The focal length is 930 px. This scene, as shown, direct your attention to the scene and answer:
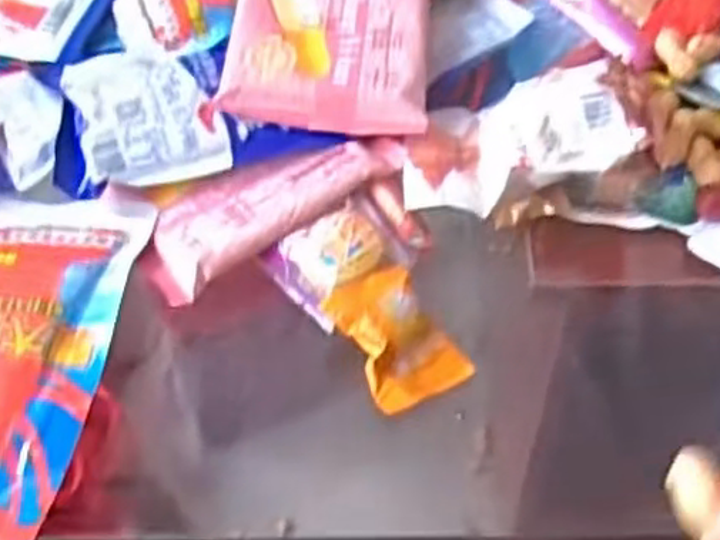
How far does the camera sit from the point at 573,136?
43.4 centimetres

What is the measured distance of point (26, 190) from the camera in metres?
0.47

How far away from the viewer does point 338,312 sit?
0.42 meters

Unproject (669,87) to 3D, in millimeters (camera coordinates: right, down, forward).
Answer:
(166, -98, 494)

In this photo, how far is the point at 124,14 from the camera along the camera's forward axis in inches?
20.45

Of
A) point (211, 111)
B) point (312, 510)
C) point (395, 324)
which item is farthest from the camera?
point (312, 510)

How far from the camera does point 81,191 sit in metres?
0.45

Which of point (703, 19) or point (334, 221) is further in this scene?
point (703, 19)

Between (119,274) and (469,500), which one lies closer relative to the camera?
(119,274)

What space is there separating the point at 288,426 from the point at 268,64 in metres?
0.49

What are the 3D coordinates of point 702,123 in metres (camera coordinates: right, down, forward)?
(0.181, -0.078, 0.487)

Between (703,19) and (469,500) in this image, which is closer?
(703,19)

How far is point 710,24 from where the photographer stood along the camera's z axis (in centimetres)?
51.3

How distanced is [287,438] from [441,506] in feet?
0.53

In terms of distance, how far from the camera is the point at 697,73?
491 mm

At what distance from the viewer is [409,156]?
18.30 inches

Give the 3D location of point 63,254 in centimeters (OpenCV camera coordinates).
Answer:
(-13.8, -0.7, 44.0)

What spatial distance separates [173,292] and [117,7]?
185 mm

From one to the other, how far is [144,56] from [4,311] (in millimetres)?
156

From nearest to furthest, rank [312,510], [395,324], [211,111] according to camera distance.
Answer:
[395,324]
[211,111]
[312,510]

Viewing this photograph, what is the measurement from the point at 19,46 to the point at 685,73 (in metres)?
0.36

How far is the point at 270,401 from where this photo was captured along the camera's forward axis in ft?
2.92

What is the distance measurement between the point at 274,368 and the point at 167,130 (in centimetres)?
46.0
